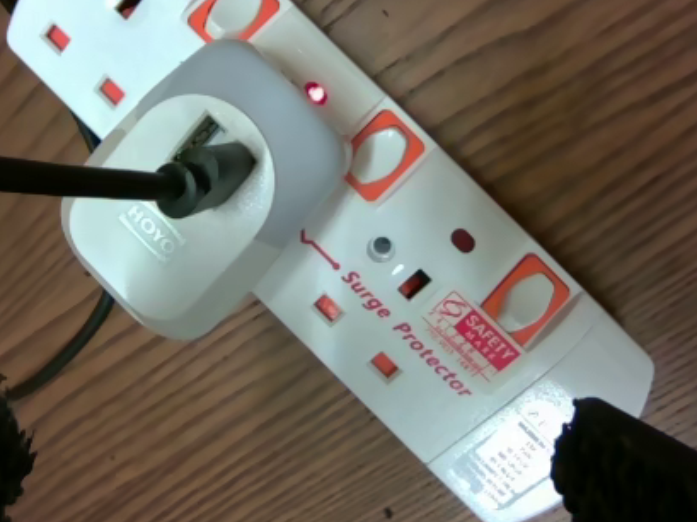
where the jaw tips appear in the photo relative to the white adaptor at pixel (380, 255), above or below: below
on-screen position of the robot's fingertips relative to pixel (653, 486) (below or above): above
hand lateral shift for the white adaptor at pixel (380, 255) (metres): right by 0.02
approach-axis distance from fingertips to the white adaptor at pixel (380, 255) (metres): 0.06
